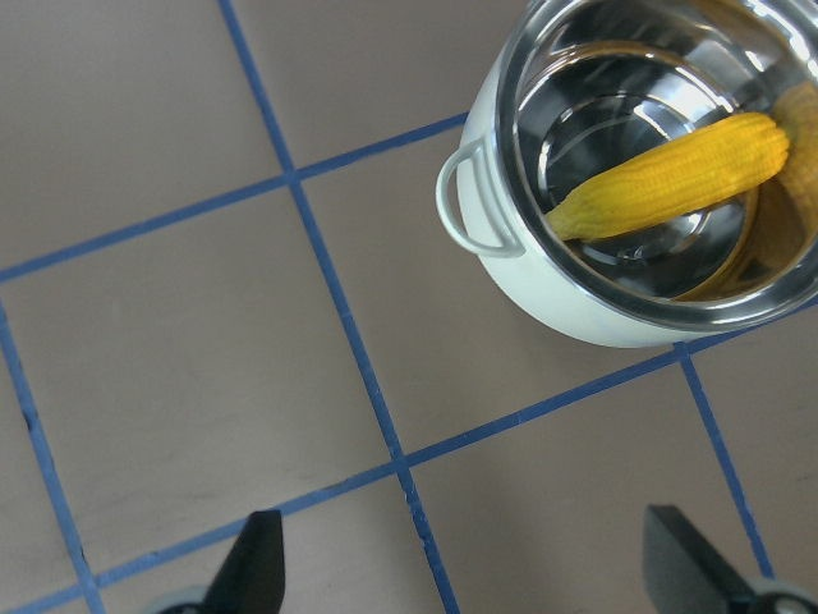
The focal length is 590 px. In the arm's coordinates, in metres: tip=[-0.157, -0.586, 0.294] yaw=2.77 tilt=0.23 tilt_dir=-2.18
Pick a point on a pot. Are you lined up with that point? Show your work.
Pot: at (594, 82)
Spot straight below the gripper: (408, 429)
Error right in the picture ≈ 0.136 m
Error up in the picture ≈ 0.252 m
Picture right, in the arm's axes = (cos(yaw), sin(yaw)) = (cos(2.77), sin(2.77)) = (-0.932, 0.363)
Picture up, in the arm's axes = (-sin(yaw), cos(yaw)) = (-0.363, -0.932)
Move = error right × picture right + error up × picture up = 0.136 × (-0.932, 0.363) + 0.252 × (-0.363, -0.932) = (-0.218, -0.185) m
New position = tip + move = (-0.157, -0.586) + (-0.218, -0.185) = (-0.375, -0.771) m
Length of the move = √((-0.218)² + (-0.185)²) = 0.286 m
Lined up (within 0.02 m)? 0.286 ≥ 0.02, so no
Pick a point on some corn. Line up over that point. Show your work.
Corn: at (725, 159)
Spot straight below the gripper: (408, 429)
Error right in the picture ≈ 0.206 m
Error up in the picture ≈ 0.179 m
Picture right, in the arm's axes = (cos(yaw), sin(yaw)) = (cos(2.77), sin(2.77)) = (-0.932, 0.363)
Picture up, in the arm's axes = (-sin(yaw), cos(yaw)) = (-0.363, -0.932)
Move = error right × picture right + error up × picture up = 0.206 × (-0.932, 0.363) + 0.179 × (-0.363, -0.932) = (-0.257, -0.092) m
New position = tip + move = (-0.157, -0.586) + (-0.257, -0.092) = (-0.414, -0.678) m
Length of the move = √((-0.257)² + (-0.092)²) = 0.273 m
Lined up to begin with (within 0.02 m)? 0.273 ≥ 0.02, so no
